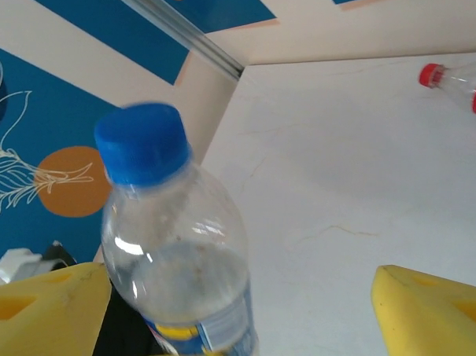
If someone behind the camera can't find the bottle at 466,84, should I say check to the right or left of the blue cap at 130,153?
Right.

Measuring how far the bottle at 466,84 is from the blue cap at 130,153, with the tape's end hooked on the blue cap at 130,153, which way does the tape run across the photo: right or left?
Right.

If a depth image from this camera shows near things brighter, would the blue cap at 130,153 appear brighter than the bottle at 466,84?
Yes.

